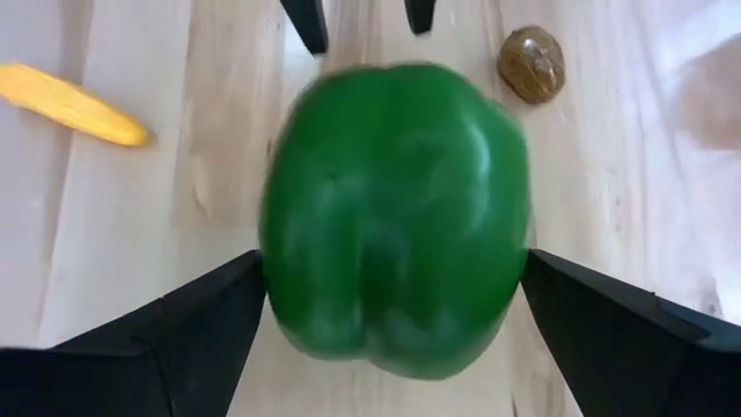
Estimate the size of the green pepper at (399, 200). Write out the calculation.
True size ~ 7.2 cm
Endpoints: (366, 357), (429, 63)
Apparent size = sqrt((429 - 366)**2 + (357 - 63)**2) = 301 px
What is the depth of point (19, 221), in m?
0.147
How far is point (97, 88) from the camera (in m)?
0.161
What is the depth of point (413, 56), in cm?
17.0
